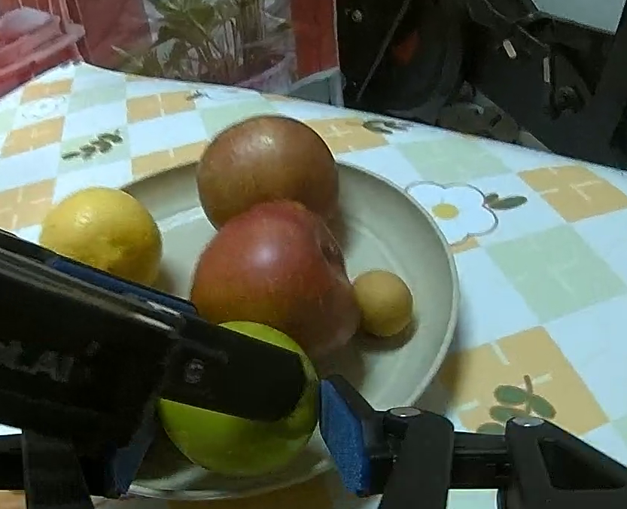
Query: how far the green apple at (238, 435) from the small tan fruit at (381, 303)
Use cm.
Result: approximately 9.6 cm
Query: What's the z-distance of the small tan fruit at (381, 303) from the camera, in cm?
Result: approximately 21.2 cm
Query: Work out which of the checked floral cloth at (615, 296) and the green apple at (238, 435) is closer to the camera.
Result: the green apple
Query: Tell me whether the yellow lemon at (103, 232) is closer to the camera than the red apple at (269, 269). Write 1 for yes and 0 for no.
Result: 0
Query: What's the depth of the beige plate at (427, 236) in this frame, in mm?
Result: approximately 239 mm
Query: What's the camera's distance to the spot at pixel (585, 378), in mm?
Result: approximately 202 mm
